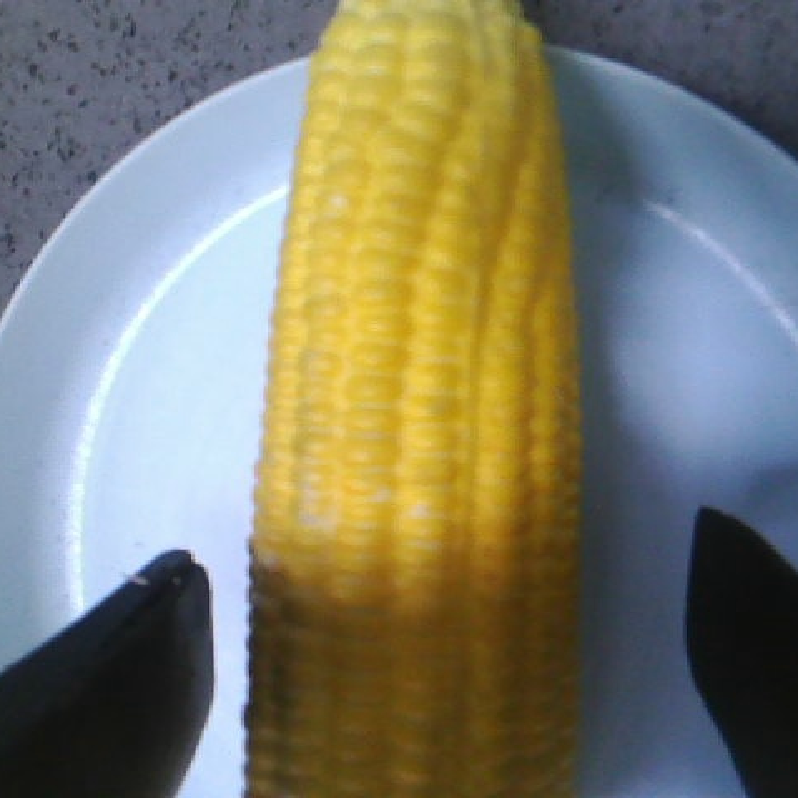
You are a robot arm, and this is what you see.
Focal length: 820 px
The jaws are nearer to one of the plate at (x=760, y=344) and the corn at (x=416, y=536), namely the corn.
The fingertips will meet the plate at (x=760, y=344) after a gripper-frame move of 4.8 cm right, 3.0 cm up and 2.8 cm forward.
